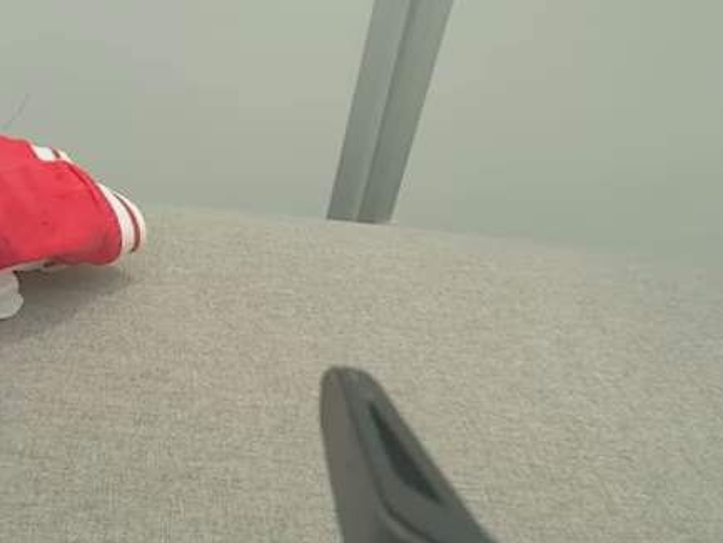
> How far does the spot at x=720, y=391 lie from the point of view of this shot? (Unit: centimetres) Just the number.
39.0
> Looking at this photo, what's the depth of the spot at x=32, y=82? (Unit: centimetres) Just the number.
64.0
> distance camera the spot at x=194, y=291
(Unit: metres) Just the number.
0.361
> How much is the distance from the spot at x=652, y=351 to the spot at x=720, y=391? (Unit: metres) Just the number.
0.033
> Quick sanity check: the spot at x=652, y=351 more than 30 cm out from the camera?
yes
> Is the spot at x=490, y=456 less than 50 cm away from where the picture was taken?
yes
